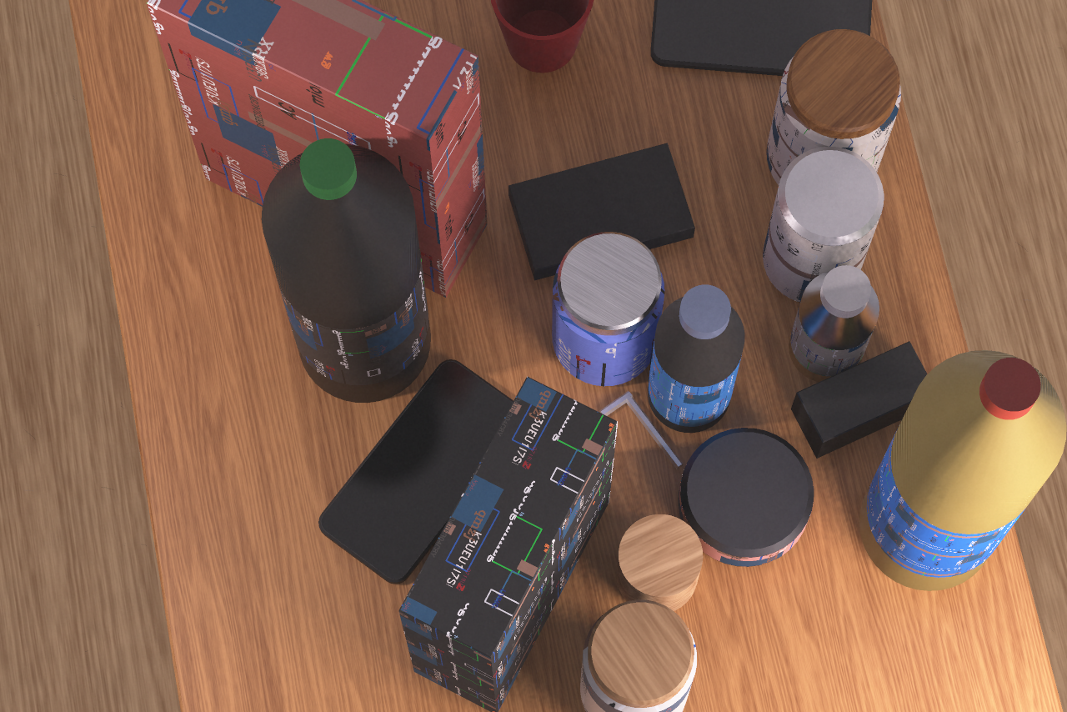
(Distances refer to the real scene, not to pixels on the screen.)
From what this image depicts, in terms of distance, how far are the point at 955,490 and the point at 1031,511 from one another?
1.242 metres

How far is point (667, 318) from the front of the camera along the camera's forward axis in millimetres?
1551

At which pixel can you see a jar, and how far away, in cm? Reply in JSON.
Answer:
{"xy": [835, 99], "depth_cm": 159.8}

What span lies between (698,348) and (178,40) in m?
0.357

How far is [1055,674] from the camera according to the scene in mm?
2572

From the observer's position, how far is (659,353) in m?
1.558

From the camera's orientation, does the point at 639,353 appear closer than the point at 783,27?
Yes

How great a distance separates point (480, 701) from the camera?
1595mm

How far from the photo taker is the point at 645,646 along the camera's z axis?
1497 millimetres

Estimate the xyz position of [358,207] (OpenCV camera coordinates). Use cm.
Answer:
(-9.7, -8.3, 141.9)

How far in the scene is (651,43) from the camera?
1.745m

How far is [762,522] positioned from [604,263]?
0.194m

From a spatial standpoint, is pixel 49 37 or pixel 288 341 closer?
pixel 288 341

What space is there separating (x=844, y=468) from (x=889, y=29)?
121.7 cm

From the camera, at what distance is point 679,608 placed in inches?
64.32

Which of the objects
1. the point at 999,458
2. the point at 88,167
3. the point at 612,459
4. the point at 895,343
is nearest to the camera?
the point at 999,458

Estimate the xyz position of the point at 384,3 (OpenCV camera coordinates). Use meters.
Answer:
(-0.103, -0.243, 1.761)

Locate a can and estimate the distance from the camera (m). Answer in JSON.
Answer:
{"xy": [746, 496], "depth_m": 1.620}

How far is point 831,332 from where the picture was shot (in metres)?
1.593
